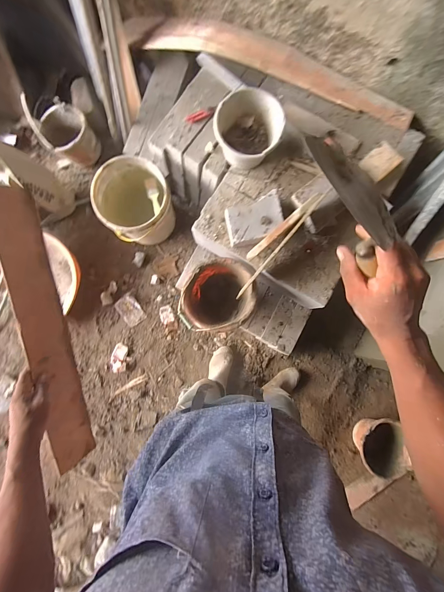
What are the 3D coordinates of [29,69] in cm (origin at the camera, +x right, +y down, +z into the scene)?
(-103.9, -121.9, 147.1)

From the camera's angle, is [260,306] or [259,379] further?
[259,379]

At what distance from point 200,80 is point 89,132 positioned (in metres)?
0.63

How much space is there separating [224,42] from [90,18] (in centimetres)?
50.8

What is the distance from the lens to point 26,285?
53.4 centimetres

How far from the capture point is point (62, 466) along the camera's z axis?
1.849 feet

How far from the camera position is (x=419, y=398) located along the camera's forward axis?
32.5 cm

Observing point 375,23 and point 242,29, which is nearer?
point 375,23

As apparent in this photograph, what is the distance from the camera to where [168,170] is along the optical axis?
1263mm

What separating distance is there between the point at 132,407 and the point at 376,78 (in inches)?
70.95

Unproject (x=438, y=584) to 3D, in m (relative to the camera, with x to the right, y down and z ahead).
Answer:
(0.168, 0.223, 0.211)

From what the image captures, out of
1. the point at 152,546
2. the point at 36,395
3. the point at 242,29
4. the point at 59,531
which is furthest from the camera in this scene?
the point at 59,531

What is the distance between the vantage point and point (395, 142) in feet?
3.62

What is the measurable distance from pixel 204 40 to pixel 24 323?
1.29 metres

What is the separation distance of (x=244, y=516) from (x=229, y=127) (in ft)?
3.77

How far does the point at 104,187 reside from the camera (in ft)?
3.88

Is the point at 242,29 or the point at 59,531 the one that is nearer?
the point at 242,29

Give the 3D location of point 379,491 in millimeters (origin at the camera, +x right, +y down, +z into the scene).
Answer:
(770, 956, 1335)

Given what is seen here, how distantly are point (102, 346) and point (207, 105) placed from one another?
1227 mm

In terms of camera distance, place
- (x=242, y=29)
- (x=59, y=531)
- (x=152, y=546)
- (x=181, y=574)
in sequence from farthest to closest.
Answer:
(x=59, y=531)
(x=242, y=29)
(x=152, y=546)
(x=181, y=574)

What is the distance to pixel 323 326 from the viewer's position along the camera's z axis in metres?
1.46

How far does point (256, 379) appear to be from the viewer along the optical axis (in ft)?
4.54

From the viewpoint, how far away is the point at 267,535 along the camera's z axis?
0.23 metres
